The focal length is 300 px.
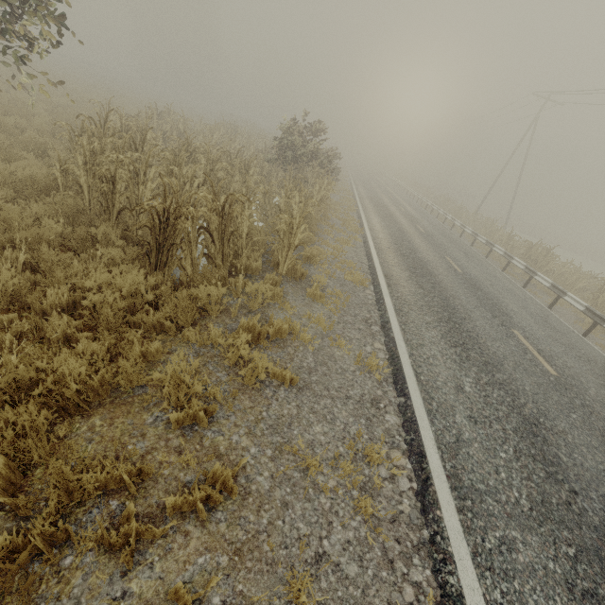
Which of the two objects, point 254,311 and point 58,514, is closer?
point 58,514

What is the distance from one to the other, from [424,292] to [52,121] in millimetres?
14579

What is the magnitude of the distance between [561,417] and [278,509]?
17.1 feet

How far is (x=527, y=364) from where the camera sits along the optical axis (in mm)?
6523

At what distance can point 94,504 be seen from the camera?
7.97 ft

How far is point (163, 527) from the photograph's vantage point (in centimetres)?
222

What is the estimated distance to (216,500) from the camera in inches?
102

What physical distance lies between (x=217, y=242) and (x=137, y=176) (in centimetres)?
198

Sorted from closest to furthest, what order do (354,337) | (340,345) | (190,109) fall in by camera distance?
(340,345)
(354,337)
(190,109)

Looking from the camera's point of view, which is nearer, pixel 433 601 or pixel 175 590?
pixel 175 590

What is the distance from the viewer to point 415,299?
7.89 meters

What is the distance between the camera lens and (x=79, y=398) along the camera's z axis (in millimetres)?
3035

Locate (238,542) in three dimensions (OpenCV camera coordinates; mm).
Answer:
(-529, 1985, 2506)

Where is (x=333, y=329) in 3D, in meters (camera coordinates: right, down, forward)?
(0.59, 0.51, 5.77)

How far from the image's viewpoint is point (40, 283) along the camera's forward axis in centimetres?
450

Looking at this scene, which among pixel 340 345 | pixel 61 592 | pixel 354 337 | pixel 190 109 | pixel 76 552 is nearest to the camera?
pixel 61 592

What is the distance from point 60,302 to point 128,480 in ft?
9.23

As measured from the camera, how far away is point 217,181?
926 centimetres

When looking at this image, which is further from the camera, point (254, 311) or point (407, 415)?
point (254, 311)

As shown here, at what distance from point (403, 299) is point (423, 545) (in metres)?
5.54
